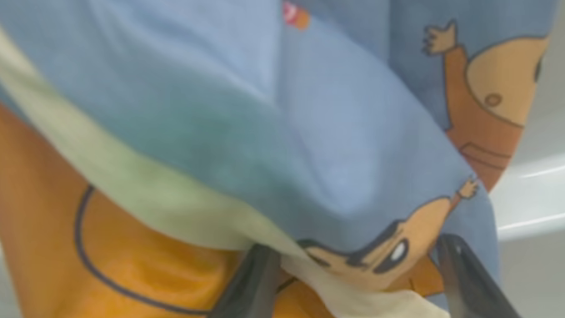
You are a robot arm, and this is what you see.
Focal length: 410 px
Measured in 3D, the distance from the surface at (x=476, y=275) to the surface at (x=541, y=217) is 4.8 cm.
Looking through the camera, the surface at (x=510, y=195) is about 11.3 cm away.
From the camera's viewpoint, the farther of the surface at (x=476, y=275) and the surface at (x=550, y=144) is the surface at (x=550, y=144).
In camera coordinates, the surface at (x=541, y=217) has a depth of 10.9 cm.
